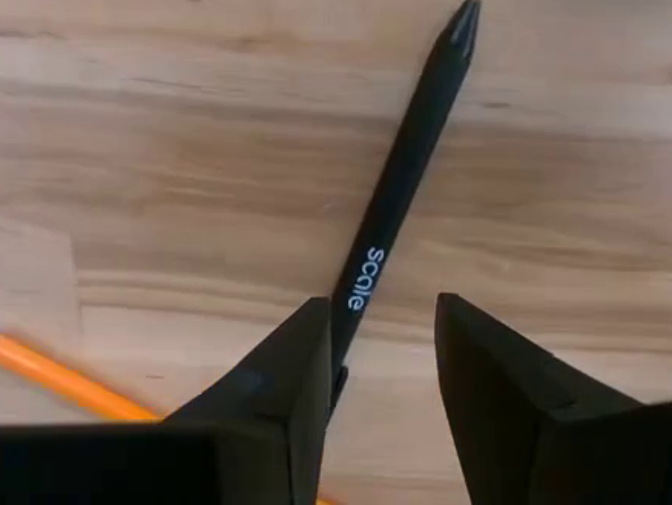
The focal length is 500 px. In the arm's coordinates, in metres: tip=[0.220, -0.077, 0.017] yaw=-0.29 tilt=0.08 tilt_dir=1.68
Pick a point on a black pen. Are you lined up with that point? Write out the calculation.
Black pen: at (401, 183)
Where the gripper would land: (373, 266)
Gap right in the picture ≈ 0.007 m
Gap up in the picture ≈ 0.023 m
Picture right, in the arm's axes = (cos(yaw), sin(yaw)) = (cos(-0.29), sin(-0.29)) = (0.958, -0.286)
Picture up, in the arm's axes = (-sin(yaw), cos(yaw)) = (0.286, 0.958)
Move = gap right × picture right + gap up × picture up = 0.007 × (0.958, -0.286) + 0.023 × (0.286, 0.958) = (0.013, 0.020) m
Goal = tip + move = (0.220, -0.077) + (0.013, 0.020) = (0.233, -0.057) m
Length of the move = √(0.013² + 0.020²) = 0.024 m
Lined up (within 0.02 m)? 0.024 ≥ 0.02, so no
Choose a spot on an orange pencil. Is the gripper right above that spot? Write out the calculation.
Orange pencil: at (34, 358)
Where the gripper would land: (373, 266)
Gap right in the picture ≈ -0.097 m
Gap up in the picture ≈ -0.028 m
Picture right, in the arm's axes = (cos(yaw), sin(yaw)) = (cos(-0.29), sin(-0.29)) = (0.958, -0.286)
Picture up, in the arm's axes = (-sin(yaw), cos(yaw)) = (0.286, 0.958)
Move = gap right × picture right + gap up × picture up = -0.097 × (0.958, -0.286) + (-0.028) × (0.286, 0.958) = (-0.101, 0.001) m
Goal = tip + move = (0.220, -0.077) + (-0.101, 0.001) = (0.119, -0.076) m
Length of the move = √((-0.101)² + 0.001²) = 0.101 m
Lined up (within 0.02 m)? 0.101 ≥ 0.02, so no
